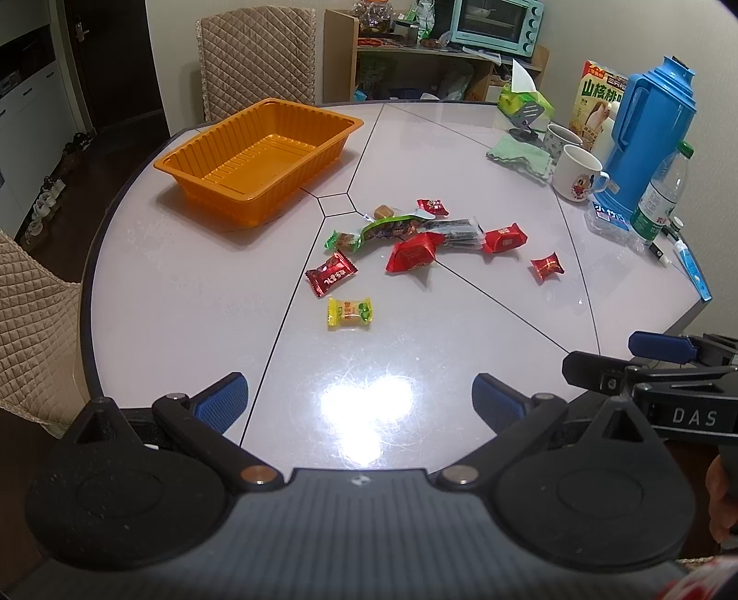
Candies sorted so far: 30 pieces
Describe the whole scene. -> A black and grey gripper reaches toward a glossy white table scattered with wrapped sweets and snacks. An orange basket sits at the back left, while a jug, mugs, a bottle and tissues are grouped at the right. Quilted chairs stand around the table, and a shelf with a light blue toaster oven is behind it.
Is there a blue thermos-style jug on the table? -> Yes, a blue jug stands on the right side of the table.
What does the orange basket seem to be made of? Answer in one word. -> Plastic
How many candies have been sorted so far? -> So far, 30 pieces have been sorted.
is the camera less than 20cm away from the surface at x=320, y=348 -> No
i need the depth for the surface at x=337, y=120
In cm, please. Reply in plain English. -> Around 53cm.
